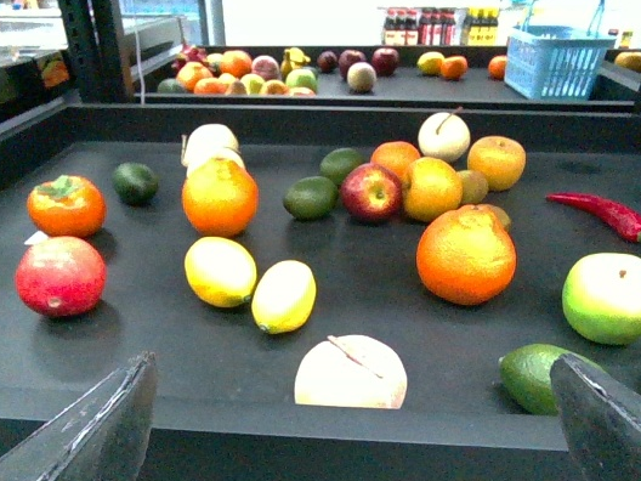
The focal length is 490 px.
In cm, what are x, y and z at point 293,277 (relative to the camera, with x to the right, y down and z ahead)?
(-2.7, 3.6, 46.8)

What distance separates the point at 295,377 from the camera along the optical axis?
0.41 m

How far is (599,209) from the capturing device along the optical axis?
694 mm

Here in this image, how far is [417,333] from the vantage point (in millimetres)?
468

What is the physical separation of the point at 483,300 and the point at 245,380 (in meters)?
0.25

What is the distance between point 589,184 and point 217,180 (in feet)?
1.99

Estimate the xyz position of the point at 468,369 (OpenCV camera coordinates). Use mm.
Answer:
(129, 113, 420)

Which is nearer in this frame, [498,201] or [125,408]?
[125,408]

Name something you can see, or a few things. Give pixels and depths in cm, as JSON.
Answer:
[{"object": "single green apple", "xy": [614, 296], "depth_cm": 42.4}, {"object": "plump lemon", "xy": [220, 272], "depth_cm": 47.9}, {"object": "slim lemon", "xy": [284, 296], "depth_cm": 45.2}]

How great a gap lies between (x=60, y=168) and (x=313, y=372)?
2.263ft

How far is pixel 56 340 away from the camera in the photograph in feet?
1.48

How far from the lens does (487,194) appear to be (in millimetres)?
768

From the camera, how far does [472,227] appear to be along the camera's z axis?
48.5 centimetres

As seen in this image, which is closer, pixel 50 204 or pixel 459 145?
pixel 50 204

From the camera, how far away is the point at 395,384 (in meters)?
0.35

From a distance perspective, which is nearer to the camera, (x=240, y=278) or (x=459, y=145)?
(x=240, y=278)

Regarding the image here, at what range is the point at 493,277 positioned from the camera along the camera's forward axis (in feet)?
1.56

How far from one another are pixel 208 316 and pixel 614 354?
0.38 m
